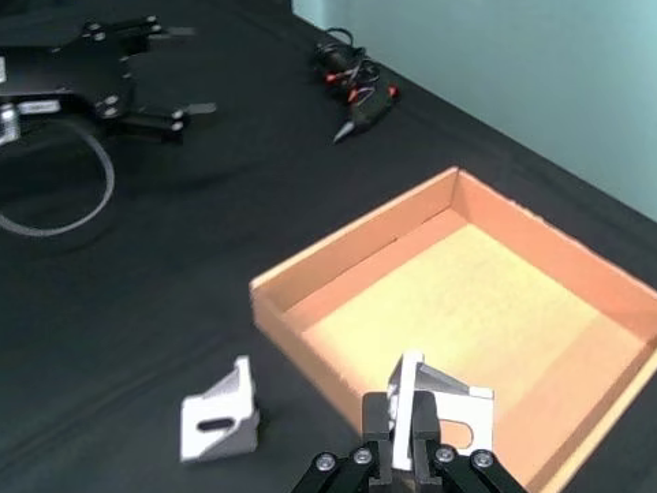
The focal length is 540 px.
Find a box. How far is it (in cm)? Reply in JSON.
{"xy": [454, 273], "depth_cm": 40.5}
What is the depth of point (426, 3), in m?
0.926
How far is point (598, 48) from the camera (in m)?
0.723
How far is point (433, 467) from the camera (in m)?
0.139
